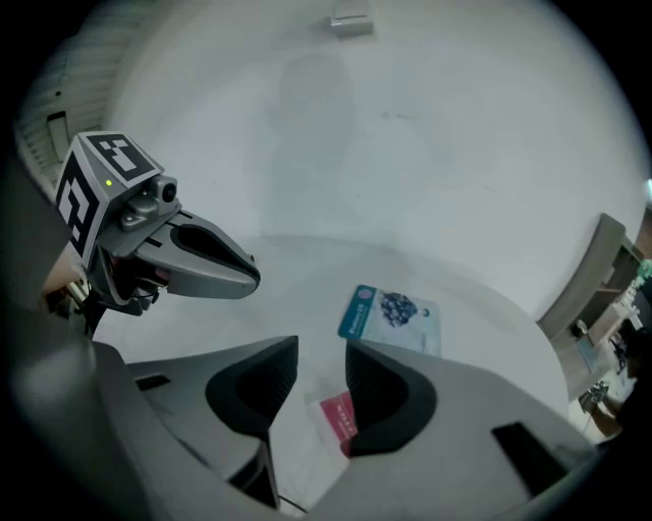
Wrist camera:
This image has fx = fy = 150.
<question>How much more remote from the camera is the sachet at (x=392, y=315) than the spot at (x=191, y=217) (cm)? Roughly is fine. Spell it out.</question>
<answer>Nine centimetres</answer>
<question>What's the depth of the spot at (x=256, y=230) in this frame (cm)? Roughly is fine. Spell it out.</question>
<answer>Fifty-one centimetres</answer>
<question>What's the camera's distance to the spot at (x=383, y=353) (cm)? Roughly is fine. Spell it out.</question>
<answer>Seven centimetres</answer>
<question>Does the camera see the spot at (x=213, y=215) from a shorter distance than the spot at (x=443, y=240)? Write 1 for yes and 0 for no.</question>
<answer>0</answer>
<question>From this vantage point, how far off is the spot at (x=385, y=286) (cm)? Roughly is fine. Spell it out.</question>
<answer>Twenty-eight centimetres</answer>
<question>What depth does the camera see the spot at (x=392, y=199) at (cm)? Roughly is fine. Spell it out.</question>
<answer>Thirty-three centimetres</answer>
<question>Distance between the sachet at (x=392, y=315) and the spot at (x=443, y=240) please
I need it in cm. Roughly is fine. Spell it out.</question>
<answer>Twenty-six centimetres</answer>
